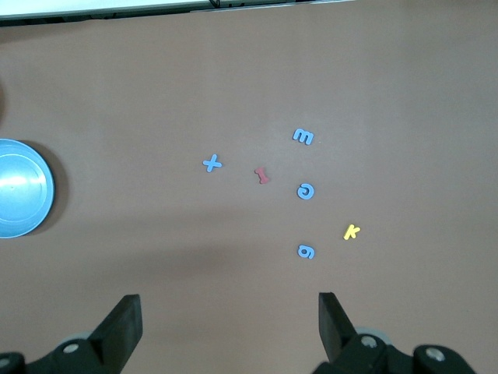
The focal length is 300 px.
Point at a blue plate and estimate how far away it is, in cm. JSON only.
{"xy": [26, 181], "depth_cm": 60.8}
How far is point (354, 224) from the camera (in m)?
0.612
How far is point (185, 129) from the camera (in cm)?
60.7
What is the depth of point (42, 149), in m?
0.611
